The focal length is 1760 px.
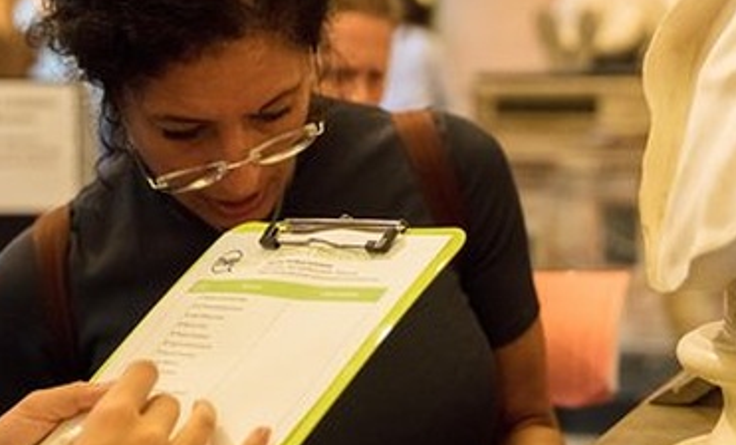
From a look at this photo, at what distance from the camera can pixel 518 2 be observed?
40.6 feet

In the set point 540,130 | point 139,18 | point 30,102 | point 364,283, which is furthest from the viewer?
point 540,130

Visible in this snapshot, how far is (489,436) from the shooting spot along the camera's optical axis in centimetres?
193

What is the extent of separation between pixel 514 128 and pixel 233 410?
6907 millimetres

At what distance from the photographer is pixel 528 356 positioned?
200cm

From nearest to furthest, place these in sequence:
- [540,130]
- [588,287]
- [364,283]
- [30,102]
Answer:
[364,283] → [588,287] → [30,102] → [540,130]

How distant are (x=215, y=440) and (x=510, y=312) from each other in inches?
27.7

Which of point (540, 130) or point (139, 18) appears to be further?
point (540, 130)

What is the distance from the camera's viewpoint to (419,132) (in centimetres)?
198

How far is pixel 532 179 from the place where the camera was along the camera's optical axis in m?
6.70

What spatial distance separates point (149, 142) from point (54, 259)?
0.55 feet

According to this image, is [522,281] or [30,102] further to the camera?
[30,102]

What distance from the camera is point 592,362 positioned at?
2.61 m

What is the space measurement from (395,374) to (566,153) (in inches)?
221

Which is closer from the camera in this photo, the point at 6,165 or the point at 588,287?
the point at 588,287

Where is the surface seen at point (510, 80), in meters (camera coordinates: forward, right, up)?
(8.26, 0.67, 0.66)

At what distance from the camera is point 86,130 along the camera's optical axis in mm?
5099

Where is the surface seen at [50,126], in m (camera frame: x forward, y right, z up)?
(5.16, -0.94, 0.28)

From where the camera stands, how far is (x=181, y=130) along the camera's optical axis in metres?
1.81

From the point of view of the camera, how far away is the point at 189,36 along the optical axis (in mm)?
1763

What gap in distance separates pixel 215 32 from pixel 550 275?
1066 mm

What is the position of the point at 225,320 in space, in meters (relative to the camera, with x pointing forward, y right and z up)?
(1.47, -0.12, -0.08)

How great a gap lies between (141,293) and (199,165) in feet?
0.49
